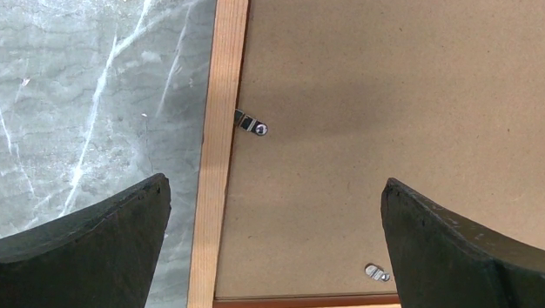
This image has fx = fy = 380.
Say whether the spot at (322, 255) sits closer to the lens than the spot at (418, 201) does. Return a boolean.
false
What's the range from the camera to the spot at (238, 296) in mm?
249 mm
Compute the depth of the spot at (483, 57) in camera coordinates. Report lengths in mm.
226 mm
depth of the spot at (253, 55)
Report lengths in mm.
200 mm
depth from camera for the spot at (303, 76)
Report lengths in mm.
208 mm
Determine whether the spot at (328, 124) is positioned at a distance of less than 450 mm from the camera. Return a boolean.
true
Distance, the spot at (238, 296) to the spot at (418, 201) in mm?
172 mm
